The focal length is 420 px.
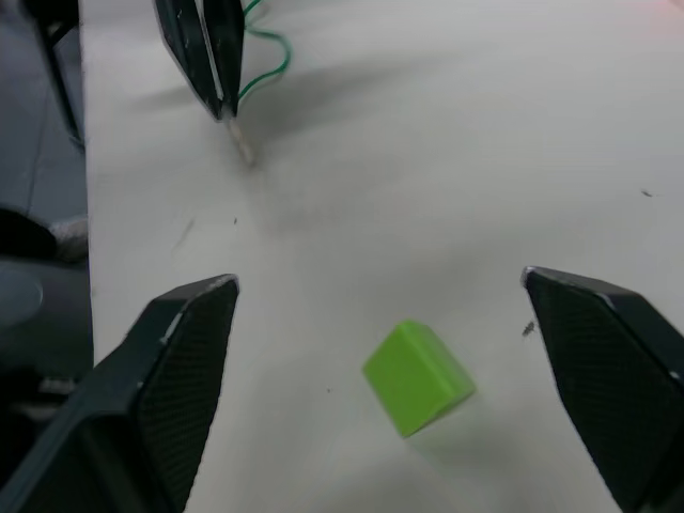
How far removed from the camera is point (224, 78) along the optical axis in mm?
172

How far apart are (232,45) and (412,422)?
15.8 cm

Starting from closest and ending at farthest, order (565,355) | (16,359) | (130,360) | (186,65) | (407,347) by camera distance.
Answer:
(130,360)
(565,355)
(407,347)
(186,65)
(16,359)

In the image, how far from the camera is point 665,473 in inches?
2.44

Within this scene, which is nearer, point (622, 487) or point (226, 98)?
point (622, 487)

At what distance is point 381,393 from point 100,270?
131mm

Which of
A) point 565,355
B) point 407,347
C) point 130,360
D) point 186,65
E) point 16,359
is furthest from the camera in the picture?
point 16,359

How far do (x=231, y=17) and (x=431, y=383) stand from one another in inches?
6.25

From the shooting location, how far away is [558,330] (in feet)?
0.292

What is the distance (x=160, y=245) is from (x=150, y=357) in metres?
0.143

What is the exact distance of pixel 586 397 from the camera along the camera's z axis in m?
0.079

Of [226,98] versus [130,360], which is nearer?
[130,360]

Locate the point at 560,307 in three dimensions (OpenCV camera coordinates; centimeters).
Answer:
(4.5, 1.1, 8.7)

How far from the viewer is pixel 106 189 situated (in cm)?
21.1

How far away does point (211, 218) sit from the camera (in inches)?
7.82

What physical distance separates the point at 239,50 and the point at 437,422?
0.164 meters

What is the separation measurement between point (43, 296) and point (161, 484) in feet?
1.195

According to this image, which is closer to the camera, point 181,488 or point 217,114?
point 181,488

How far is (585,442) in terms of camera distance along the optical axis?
80 millimetres

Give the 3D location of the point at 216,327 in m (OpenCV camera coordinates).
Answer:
(-0.026, 0.015, 0.087)

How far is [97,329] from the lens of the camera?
165 mm

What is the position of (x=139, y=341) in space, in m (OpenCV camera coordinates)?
(-0.031, 0.013, 0.063)

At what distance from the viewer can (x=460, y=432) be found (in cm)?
13.8
